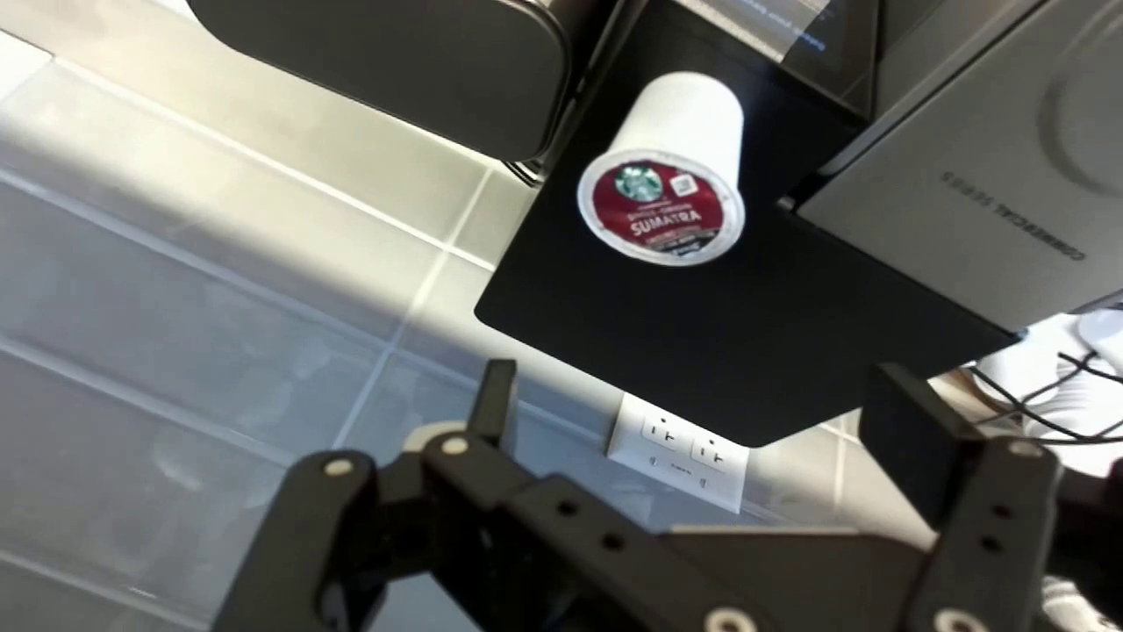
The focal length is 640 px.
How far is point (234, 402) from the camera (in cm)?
42.9
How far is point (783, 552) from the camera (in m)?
0.092
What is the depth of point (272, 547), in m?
0.089
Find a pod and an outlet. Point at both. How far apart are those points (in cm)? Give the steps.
Pod: at (671, 167), depth ≈ 18.3 cm
Outlet: at (680, 453), depth ≈ 53.1 cm
Offset in the image plane ≈ 16.7 cm
Depth offset = 53.1 - 18.3 = 34.8 cm
Distance = √(offset in the image plane² + depth offset²) = √(16.7² + 34.8²) = 38.6 cm
